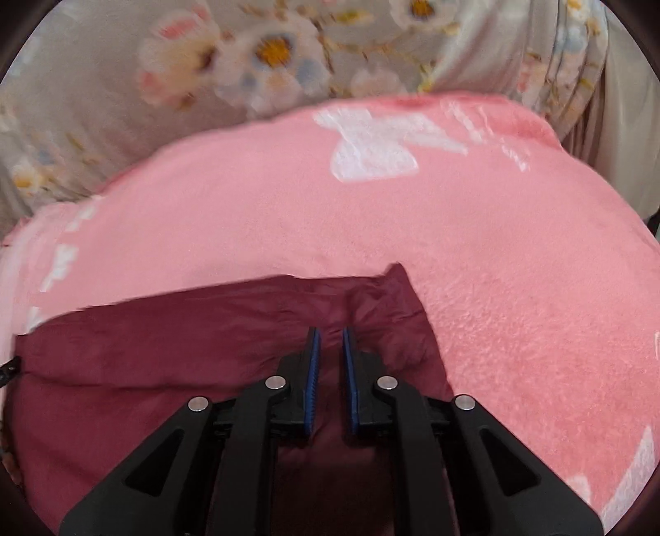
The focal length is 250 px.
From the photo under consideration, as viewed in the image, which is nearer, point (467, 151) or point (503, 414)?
point (503, 414)

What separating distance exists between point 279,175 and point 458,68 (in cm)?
45.7

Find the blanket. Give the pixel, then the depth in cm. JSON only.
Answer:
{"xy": [516, 309], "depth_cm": 14.3}

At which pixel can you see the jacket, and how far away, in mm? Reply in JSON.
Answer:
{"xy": [165, 371], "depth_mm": 128}

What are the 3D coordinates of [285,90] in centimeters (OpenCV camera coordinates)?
(-8.6, -34.4, 40.3)

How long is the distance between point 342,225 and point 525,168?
309 mm

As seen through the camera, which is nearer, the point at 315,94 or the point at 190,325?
the point at 190,325

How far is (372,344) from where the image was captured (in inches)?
5.20

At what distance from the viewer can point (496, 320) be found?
0.462 ft

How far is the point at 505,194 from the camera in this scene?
9.20 inches

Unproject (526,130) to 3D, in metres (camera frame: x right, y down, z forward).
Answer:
(0.442, -0.309, 0.379)

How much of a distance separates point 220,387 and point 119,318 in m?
0.12

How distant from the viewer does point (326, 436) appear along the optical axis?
0.10m

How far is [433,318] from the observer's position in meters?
0.15

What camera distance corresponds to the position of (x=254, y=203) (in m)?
0.26

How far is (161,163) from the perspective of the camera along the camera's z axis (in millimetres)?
367

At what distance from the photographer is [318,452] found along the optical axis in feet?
0.31

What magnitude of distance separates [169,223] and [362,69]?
44.6 cm

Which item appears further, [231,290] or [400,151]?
[400,151]
